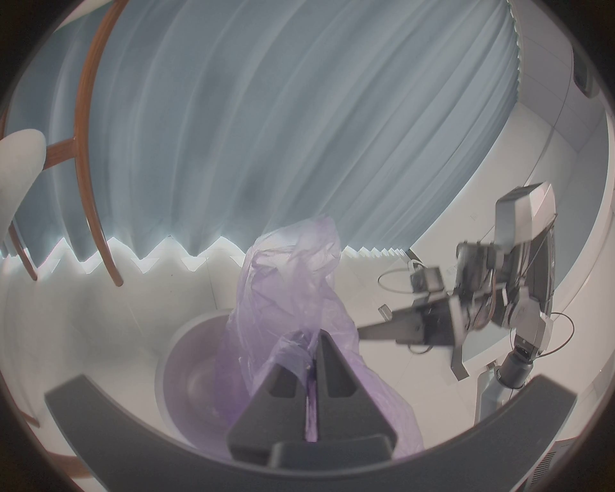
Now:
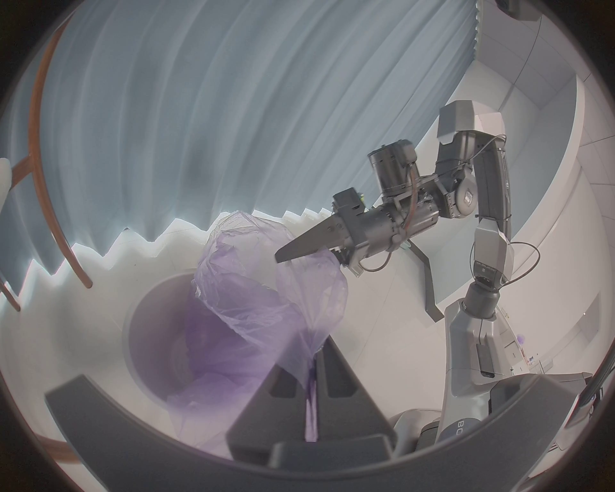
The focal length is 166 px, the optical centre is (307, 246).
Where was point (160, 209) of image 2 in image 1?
[209, 226]
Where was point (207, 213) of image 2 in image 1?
[253, 239]
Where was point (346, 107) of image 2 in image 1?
[404, 153]
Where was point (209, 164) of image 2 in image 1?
[266, 192]
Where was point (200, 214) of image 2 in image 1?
[247, 238]
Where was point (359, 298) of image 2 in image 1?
[388, 348]
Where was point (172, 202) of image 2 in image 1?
[222, 221]
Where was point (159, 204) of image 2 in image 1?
[209, 221]
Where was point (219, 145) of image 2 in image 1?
[279, 176]
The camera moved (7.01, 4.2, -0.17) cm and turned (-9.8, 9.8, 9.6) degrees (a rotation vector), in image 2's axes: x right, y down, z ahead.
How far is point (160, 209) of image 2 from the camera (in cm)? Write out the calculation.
Match in image 1: (209, 226)
Lens distortion: too large to triangulate
Depth by eye ≈ 47.0 cm
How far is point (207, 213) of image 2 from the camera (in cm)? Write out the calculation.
Match in image 1: (253, 239)
Lens distortion: too large to triangulate
Depth by eye ≈ 64.5 cm
